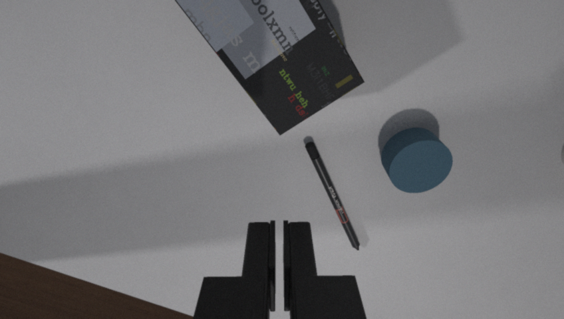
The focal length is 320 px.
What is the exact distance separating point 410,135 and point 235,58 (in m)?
0.13

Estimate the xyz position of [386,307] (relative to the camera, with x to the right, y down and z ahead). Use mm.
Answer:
(111, 156, 333)

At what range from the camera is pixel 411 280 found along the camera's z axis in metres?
0.31

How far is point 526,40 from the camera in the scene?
0.649 feet

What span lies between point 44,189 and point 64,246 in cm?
6.4

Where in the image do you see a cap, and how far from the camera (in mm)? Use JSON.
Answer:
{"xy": [416, 160], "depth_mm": 217}

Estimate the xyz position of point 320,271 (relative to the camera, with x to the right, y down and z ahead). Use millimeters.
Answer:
(37, 108, 303)

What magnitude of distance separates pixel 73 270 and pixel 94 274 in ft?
0.06

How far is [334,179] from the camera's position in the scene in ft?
0.82

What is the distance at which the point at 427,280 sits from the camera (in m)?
0.31

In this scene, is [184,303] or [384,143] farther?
[184,303]

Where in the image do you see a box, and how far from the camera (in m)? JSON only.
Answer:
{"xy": [278, 54], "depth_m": 0.160}

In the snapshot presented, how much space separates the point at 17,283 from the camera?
4.999ft

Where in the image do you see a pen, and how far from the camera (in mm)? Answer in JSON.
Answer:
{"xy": [332, 193], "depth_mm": 247}

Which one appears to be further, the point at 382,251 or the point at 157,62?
the point at 382,251

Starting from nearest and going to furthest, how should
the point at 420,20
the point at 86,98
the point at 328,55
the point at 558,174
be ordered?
the point at 328,55
the point at 420,20
the point at 86,98
the point at 558,174

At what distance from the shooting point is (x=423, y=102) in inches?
8.57

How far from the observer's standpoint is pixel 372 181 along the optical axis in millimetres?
251

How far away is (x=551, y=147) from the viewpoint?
23.7 centimetres

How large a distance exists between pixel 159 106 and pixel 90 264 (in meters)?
0.18
